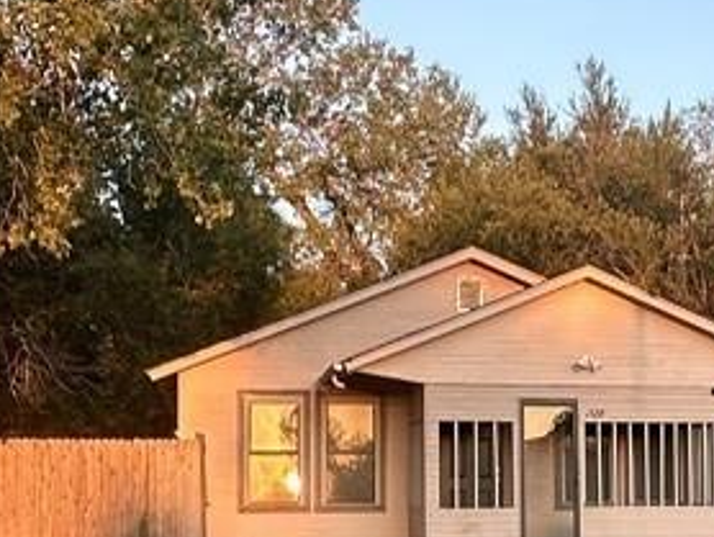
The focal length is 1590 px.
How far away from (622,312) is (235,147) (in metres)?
10.2

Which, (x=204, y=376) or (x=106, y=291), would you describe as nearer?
(x=204, y=376)

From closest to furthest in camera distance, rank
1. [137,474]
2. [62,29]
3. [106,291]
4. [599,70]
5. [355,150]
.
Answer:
1. [62,29]
2. [137,474]
3. [106,291]
4. [599,70]
5. [355,150]

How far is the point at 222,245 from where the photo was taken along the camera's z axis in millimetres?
27988

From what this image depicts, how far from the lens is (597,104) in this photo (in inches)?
1286

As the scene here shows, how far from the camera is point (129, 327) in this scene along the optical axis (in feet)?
86.5

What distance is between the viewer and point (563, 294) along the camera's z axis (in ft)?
69.8

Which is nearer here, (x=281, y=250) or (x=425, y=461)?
(x=425, y=461)

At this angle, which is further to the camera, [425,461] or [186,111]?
[425,461]

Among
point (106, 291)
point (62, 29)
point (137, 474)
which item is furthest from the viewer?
point (106, 291)

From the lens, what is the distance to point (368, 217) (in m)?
41.4

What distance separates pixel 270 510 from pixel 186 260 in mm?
7070

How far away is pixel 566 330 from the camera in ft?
69.8

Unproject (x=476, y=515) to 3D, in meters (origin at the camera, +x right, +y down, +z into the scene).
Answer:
(1.58, 3.24, 20.92)

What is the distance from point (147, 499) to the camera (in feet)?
62.5

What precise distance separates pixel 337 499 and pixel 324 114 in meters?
21.6

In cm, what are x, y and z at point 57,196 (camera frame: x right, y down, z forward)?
(-219, -53, 1179)

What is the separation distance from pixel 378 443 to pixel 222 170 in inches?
407

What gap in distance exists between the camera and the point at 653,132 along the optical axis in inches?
1244

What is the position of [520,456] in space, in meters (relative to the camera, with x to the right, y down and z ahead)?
(2.18, 2.50, 21.18)

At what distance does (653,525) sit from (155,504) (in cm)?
676

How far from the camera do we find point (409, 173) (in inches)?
1628

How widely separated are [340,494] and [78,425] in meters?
6.25
